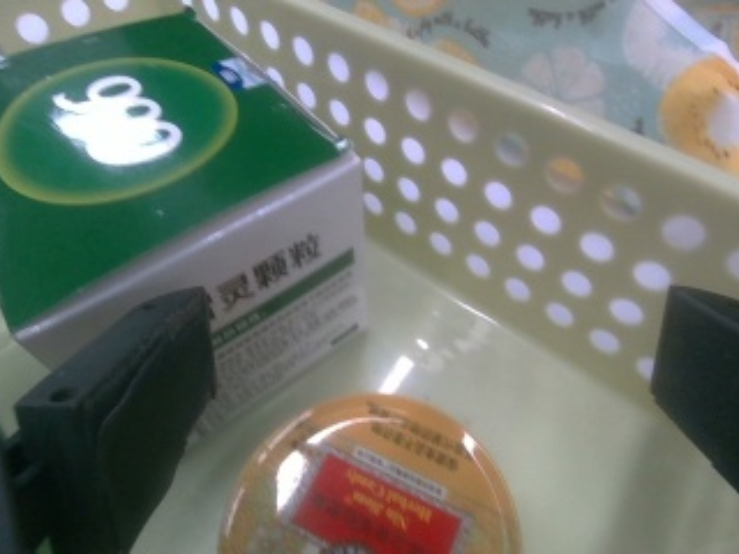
the spot at pixel (269, 250) z-depth: 0.113 m.
more remote of the spot at pixel (324, 192) and the basket wall at (541, 231): The basket wall at (541, 231).
depth order the spot at pixel (705, 365) vs the small round tin at (375, 495) - farther: The small round tin at (375, 495).
the spot at pixel (305, 423) or the spot at pixel (684, 354) farther away: The spot at pixel (305, 423).
the spot at pixel (77, 125) distance to camera: 0.117 m.
the basket wall at (541, 231) to the spot at pixel (684, 354) dist: 0.061 m.
the spot at pixel (391, 40) depth (from camera): 0.134 m.
